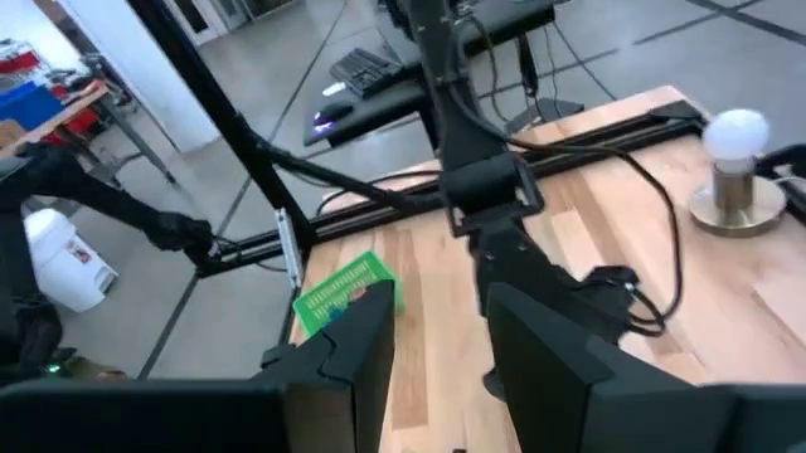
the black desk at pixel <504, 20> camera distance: 40.6 inches
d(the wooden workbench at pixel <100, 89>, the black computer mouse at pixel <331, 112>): 135.7 inches
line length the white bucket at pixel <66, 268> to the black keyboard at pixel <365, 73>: 102.5 inches
